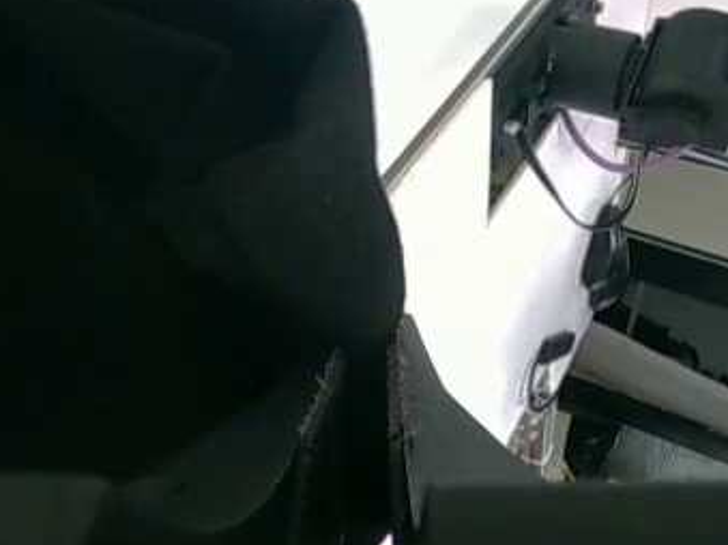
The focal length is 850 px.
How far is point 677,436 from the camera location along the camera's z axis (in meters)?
3.976

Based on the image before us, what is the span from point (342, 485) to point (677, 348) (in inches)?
165.53

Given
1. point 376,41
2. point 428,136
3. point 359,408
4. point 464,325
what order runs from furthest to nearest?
point 464,325 → point 428,136 → point 376,41 → point 359,408

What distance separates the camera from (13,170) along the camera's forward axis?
0.188 metres

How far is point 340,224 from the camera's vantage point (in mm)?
137

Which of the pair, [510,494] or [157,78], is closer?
[510,494]

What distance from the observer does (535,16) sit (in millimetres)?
566

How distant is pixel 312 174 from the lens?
13.6cm

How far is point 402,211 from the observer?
0.471 m

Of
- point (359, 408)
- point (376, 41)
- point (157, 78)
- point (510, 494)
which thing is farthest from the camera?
point (376, 41)

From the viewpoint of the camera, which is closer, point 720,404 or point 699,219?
point 699,219

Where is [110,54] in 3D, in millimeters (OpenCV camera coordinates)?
(-53, -46, 177)

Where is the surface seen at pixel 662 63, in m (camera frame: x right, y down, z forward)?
(0.195, -0.136, 0.534)

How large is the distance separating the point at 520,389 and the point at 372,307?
0.779 metres

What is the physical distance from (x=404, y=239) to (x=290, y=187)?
35.2 centimetres

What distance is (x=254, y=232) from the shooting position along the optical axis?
0.446 feet

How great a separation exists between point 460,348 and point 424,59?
10.62 inches

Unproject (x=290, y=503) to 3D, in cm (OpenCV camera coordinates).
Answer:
(-0.6, 2.0, 7.5)

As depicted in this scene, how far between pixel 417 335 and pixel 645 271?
3.834 meters

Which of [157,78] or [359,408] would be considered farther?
[157,78]

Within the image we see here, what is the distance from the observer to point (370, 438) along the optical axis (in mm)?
125

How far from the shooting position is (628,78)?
0.560m

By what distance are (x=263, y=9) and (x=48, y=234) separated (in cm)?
6.8
